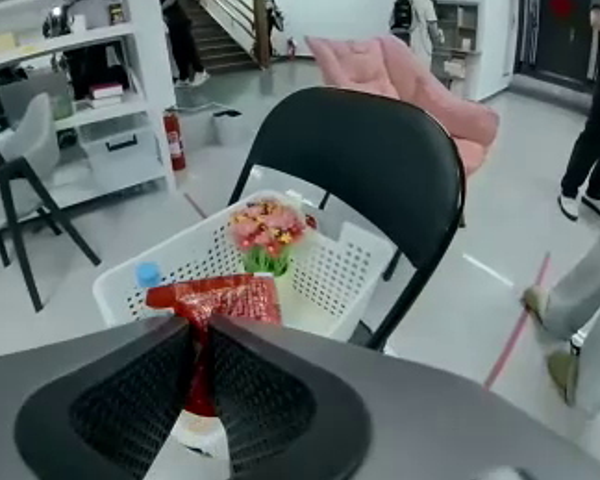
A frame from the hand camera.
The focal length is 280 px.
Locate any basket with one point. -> (332,262)
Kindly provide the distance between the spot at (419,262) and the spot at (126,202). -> 63.6 in.
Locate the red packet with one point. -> (213,301)
